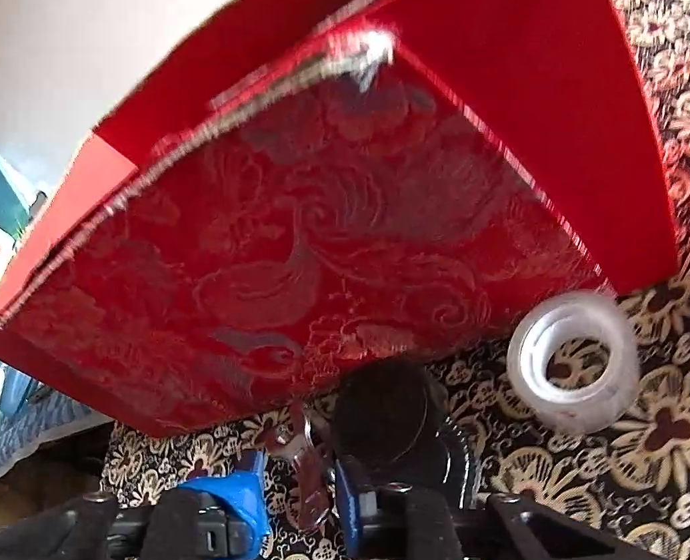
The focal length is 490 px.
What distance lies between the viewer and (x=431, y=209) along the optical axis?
0.134 meters

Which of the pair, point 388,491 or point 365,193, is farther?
point 365,193

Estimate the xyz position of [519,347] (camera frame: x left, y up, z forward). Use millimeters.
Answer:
(-56, -20, 151)

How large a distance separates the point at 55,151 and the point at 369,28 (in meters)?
0.857

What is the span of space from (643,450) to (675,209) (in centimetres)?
9.1

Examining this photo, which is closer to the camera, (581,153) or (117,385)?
(581,153)

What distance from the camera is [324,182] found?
0.422 feet

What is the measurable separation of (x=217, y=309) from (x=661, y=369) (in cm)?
15.3

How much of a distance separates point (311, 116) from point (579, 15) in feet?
0.219

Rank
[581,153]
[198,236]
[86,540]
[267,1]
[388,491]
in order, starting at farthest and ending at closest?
[267,1] → [198,236] → [581,153] → [388,491] → [86,540]

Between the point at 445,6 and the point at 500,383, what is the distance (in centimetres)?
12.4

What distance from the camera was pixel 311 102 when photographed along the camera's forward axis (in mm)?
110

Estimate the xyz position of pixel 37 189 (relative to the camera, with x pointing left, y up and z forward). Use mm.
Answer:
(557, 184, 776)

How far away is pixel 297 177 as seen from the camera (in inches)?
5.03

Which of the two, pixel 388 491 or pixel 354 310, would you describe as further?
pixel 354 310

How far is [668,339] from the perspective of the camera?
134mm

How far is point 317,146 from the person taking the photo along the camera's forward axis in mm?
120

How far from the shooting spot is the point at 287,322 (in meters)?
0.178

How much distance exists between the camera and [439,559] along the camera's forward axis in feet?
0.212

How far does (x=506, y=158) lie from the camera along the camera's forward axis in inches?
4.71

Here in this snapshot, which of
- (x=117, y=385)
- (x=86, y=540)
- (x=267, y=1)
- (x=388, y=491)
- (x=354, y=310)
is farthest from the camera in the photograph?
(x=267, y=1)

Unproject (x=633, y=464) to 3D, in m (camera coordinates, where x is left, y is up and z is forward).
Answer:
(-0.086, -0.051, 0.121)

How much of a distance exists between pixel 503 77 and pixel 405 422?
11.6 centimetres
